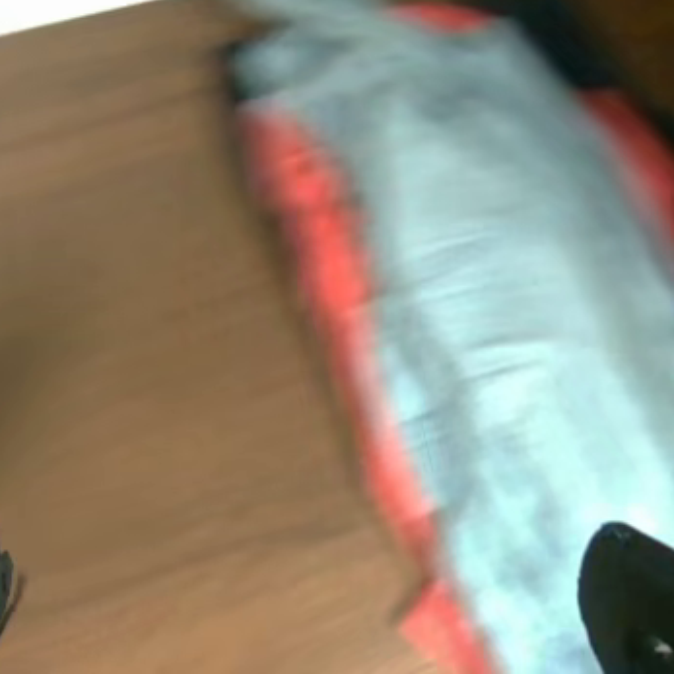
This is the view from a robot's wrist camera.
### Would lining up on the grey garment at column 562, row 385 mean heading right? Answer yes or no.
yes

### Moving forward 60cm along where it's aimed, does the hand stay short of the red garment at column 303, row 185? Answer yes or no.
no

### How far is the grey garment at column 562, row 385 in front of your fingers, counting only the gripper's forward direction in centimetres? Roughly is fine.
Roughly 21cm ahead of the tips.

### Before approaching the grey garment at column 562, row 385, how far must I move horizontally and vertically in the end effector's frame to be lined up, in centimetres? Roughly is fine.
Move 14cm right and 9cm down.

